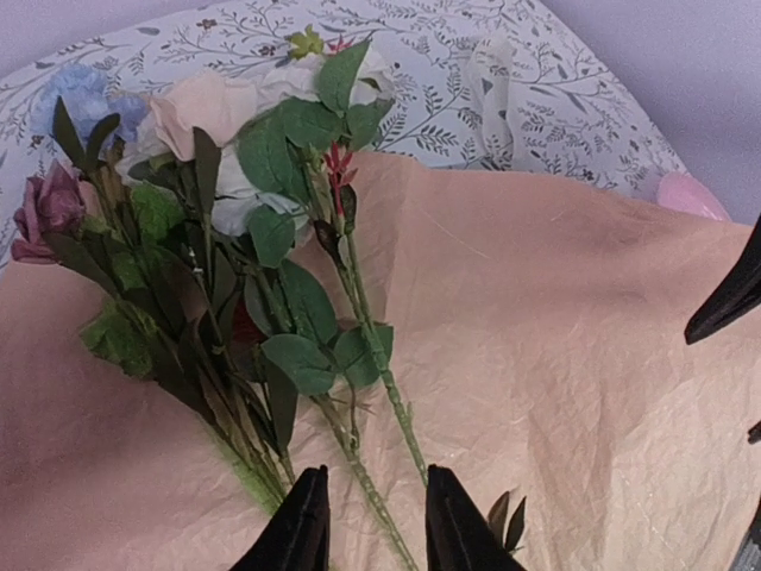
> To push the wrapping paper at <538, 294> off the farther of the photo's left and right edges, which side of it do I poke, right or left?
Right.
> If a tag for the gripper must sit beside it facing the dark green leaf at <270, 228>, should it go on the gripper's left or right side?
Left.
